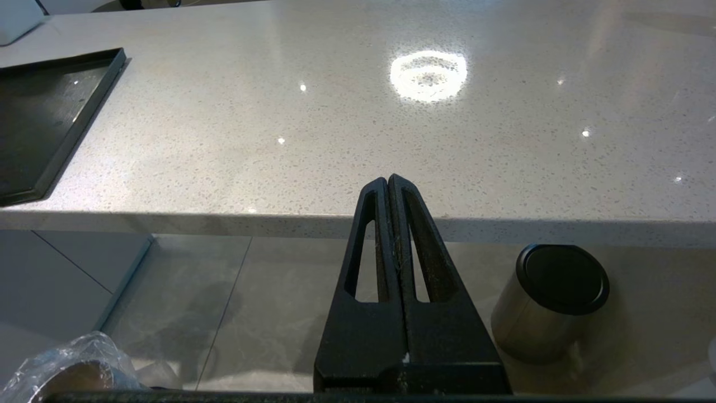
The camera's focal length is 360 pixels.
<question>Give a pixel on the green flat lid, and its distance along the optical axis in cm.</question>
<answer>No green flat lid in view, so I can't say.</answer>
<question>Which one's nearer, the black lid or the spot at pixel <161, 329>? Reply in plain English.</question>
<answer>Should be the black lid.</answer>
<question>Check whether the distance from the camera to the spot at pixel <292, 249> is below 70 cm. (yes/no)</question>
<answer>No.</answer>
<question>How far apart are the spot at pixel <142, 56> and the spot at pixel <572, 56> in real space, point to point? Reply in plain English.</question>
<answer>Looks like 69.8 cm.</answer>
